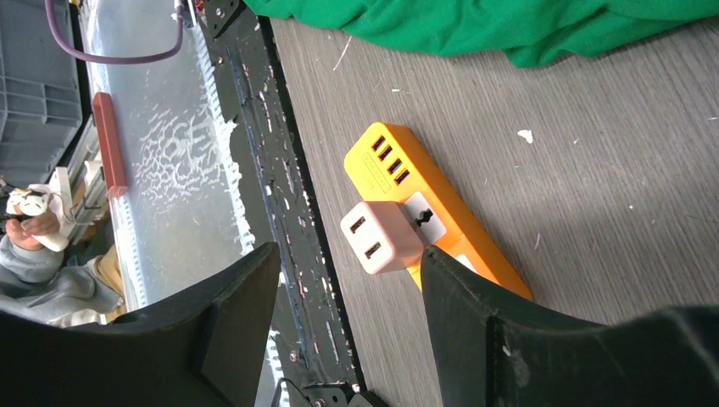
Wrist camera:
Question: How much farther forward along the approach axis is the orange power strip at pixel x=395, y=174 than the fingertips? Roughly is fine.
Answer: That'd be 10 cm.

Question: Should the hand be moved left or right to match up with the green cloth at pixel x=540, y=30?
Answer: That's right.

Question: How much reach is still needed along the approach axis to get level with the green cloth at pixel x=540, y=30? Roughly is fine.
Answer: I'd say 10 cm.

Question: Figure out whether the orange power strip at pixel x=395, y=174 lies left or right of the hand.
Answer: From what I can see, right.

